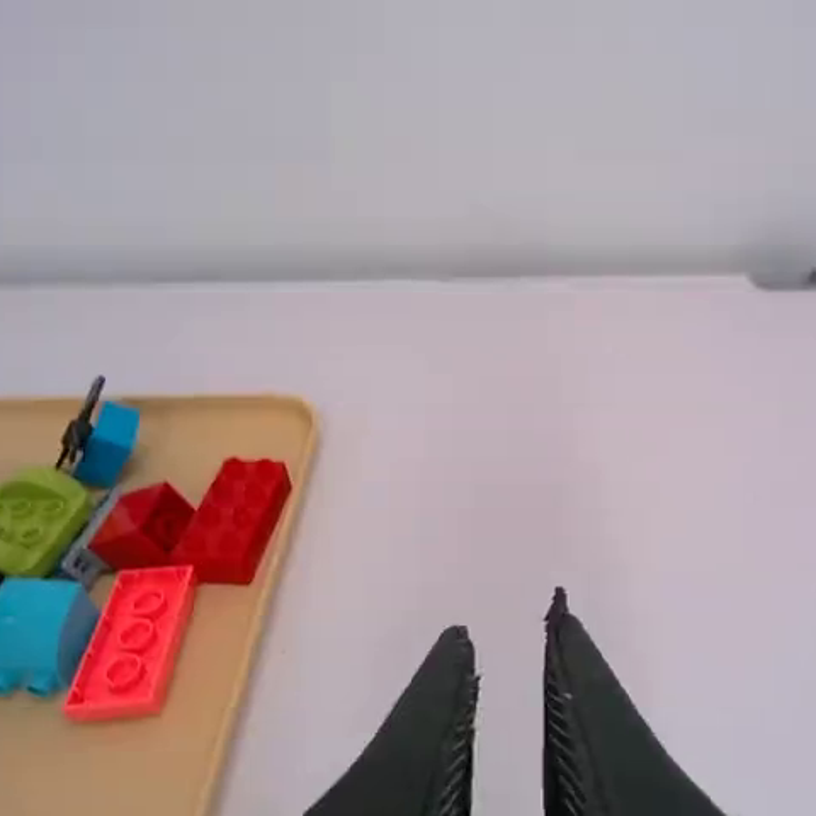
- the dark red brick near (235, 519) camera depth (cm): 30.3
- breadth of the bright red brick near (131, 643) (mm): 36
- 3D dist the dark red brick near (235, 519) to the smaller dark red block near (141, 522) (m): 0.038
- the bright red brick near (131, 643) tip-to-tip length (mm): 63
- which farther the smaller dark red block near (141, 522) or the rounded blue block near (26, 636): smaller dark red block
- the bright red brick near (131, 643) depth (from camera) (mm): 260
